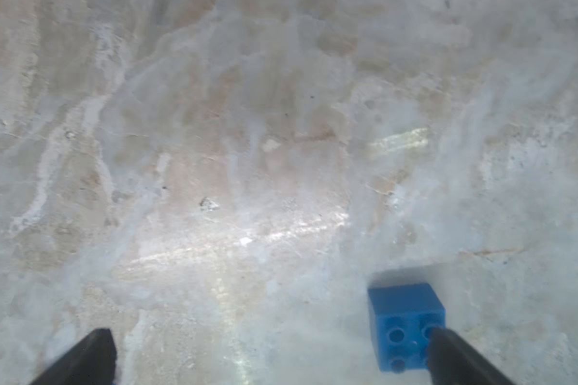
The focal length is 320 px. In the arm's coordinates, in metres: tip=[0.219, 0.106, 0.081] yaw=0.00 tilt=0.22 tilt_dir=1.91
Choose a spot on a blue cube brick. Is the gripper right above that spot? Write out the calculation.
Blue cube brick: at (407, 309)
Going straight down, the gripper lands at: (280, 229)
Error right in the image ≈ 0.061 m
Error up in the image ≈ -0.029 m
Image right, in the arm's axes = (cos(yaw), sin(yaw)) = (cos(0.00), sin(0.00)) = (1.000, 0.000)
Image up, in the arm's axes = (-sin(yaw), cos(yaw)) = (0.000, 1.000)
Move = error right × image right + error up × image up = 0.061 × (1.000, 0.000) + (-0.029) × (0.000, 1.000) = (0.061, -0.029) m
Target = tip + move = (0.219, 0.106) + (0.061, -0.029) = (0.280, 0.077) m
Distance to move = √(0.061² + (-0.029)²) = 0.068 m
Lined up (within 0.02 m)? 0.068 ≥ 0.02, so no
